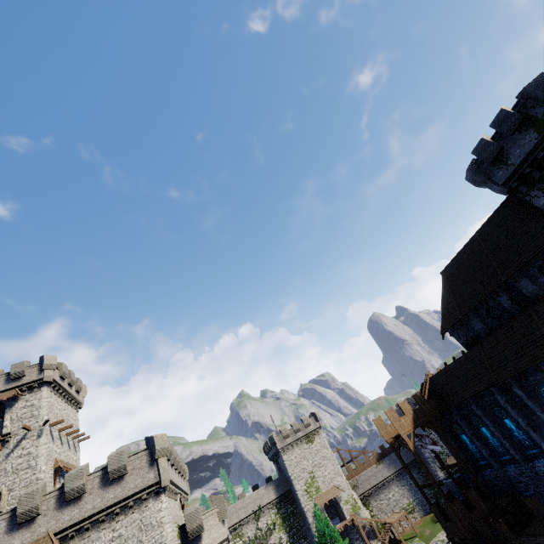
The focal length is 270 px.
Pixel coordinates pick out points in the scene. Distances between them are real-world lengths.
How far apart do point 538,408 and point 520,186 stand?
57.3ft

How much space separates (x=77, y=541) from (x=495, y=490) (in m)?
36.0

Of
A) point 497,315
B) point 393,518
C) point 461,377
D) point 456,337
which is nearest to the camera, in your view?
point 497,315

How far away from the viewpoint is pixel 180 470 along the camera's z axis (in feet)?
106

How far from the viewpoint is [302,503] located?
159ft

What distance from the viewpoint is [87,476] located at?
22.4m

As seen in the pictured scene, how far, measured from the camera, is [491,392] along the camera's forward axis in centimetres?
2403

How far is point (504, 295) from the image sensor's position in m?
24.4

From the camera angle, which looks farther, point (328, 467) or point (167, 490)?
point (328, 467)

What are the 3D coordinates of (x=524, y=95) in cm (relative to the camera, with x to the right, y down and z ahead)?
(1826, -1278, 1970)

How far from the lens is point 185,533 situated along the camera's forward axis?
2417 cm

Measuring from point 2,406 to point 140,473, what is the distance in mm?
20652

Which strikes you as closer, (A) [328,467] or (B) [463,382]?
(B) [463,382]

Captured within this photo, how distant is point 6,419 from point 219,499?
24.0 metres

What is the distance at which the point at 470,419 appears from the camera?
27281 millimetres

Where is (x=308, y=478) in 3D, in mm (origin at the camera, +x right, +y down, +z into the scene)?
(6929, 38625, 50969)

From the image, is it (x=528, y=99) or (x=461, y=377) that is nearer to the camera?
(x=528, y=99)

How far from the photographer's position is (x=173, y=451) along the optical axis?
1117 inches

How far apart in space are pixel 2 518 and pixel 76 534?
5422 mm

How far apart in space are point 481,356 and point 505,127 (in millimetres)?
19667

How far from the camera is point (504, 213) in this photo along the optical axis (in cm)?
2508

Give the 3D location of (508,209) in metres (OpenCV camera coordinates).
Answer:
(21.50, -5.67, 24.70)

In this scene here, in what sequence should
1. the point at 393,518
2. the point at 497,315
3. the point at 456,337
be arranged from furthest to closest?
the point at 393,518
the point at 456,337
the point at 497,315
